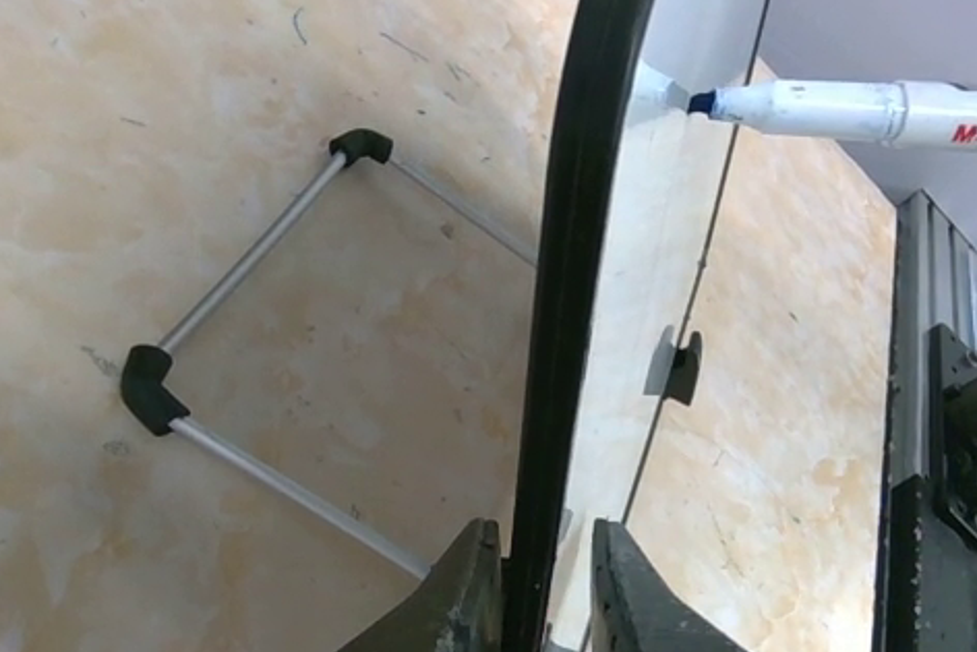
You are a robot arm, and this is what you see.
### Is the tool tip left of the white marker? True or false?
true

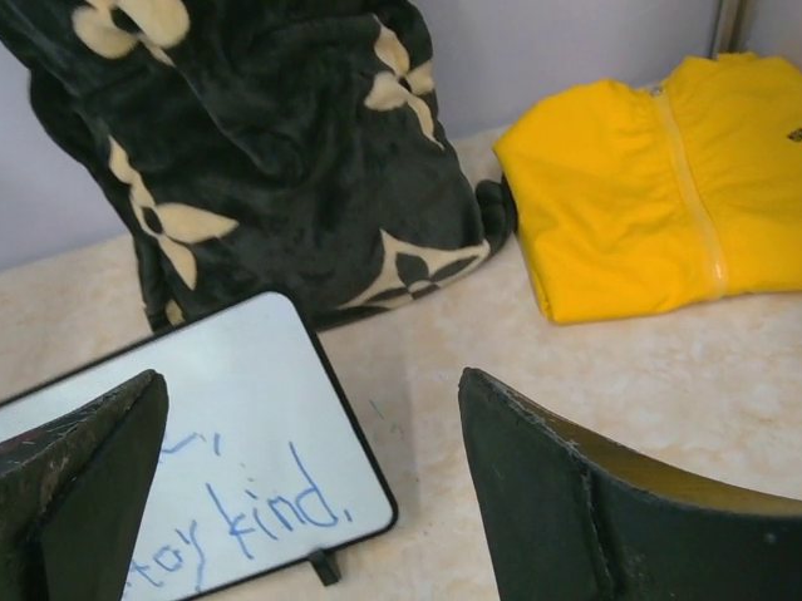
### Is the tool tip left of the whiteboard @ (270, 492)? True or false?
false

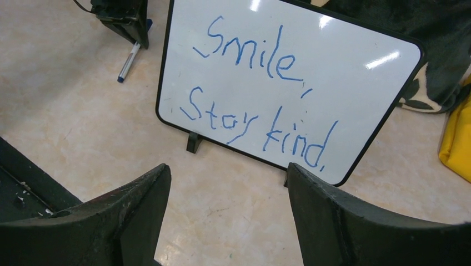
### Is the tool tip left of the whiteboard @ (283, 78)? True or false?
true

